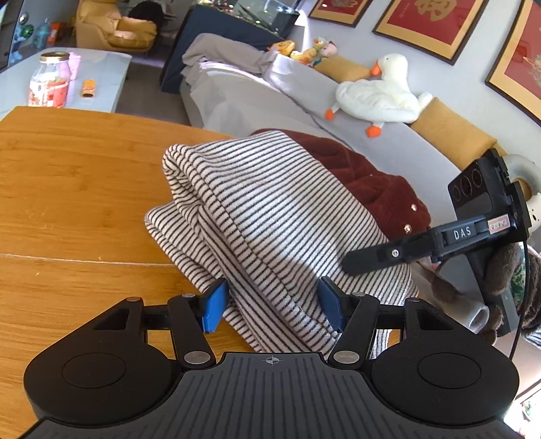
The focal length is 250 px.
Between the low white table at x=101, y=80 and the point at x=201, y=46, what's the distance?
approximately 132.5cm
Tell me how far into the scene the grey sofa at x=256, y=98 sits, measured from the camera.
approximately 112.2cm
I need the actual distance from the white plush goose at x=378, y=94 to the striped garment at x=270, y=216, not the on-screen one.
approximately 123.9cm
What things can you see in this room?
Striped cloth, wooden table, grey sofa, plush bird, jar, framed pictures, armchair, black grippers
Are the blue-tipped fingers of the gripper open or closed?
The gripper is open, with its two blue fingertips apart.
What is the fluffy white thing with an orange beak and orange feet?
It is a plush toy bird that looks like a goose or duck.
